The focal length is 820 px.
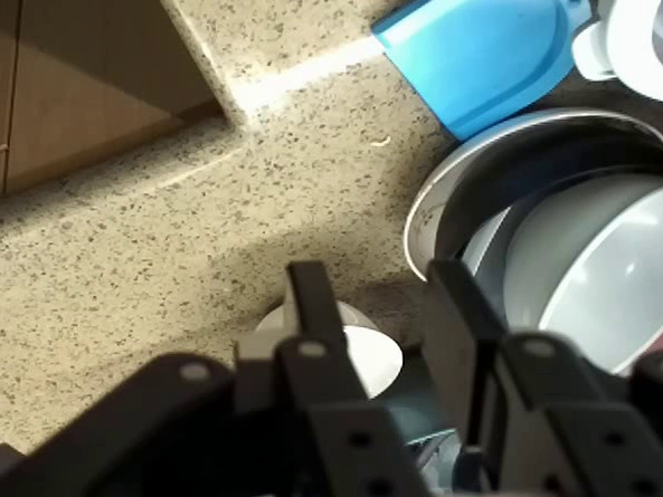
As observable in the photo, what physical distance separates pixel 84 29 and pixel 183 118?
0.605ft

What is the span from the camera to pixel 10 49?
68.3cm

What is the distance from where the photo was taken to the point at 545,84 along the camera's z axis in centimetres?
48.9

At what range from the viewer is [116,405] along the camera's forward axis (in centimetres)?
10.9

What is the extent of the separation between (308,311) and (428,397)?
0.516 m

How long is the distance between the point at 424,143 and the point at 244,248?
5.73 inches

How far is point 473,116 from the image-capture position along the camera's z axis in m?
0.507

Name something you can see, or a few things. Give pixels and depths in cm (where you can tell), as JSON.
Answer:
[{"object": "white bowl", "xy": [375, 359]}, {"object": "blue scraper", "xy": [486, 46], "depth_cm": 47.3}, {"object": "pale bowl", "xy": [640, 268], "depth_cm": 53.9}]

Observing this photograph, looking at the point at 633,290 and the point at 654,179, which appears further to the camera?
the point at 633,290

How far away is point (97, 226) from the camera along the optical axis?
0.533 m

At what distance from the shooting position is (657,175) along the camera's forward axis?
48.5cm

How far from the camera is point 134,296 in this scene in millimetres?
596

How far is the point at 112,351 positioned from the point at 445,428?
0.872 feet

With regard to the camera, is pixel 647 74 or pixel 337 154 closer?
pixel 647 74

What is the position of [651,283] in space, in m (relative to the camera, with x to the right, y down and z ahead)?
(0.200, 0.022, 0.546)

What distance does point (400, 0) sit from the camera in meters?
0.449

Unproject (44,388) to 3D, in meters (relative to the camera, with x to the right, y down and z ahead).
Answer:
(-0.240, 0.117, 0.664)
